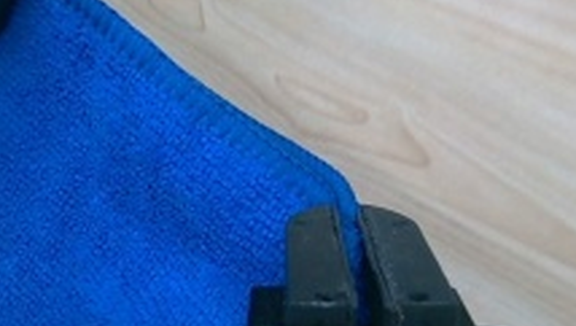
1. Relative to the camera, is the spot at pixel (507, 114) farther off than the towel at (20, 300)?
Yes
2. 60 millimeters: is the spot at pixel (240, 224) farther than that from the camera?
Yes
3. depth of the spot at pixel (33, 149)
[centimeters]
13.7 centimeters
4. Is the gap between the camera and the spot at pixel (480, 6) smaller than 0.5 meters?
Yes
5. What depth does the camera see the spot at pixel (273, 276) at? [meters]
0.099 meters
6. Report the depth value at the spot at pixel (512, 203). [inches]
6.7 inches
